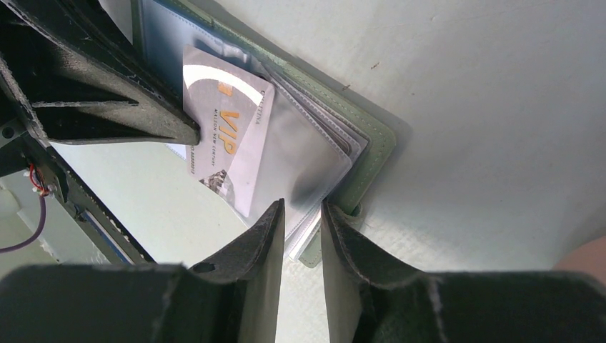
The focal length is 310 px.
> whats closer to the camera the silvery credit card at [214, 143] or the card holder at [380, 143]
the card holder
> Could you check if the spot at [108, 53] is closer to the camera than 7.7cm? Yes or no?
no
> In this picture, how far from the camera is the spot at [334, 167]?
13.5cm
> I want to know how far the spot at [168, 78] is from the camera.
17.4cm
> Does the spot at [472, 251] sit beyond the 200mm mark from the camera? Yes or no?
no
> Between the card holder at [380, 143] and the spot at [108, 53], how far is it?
13.7cm
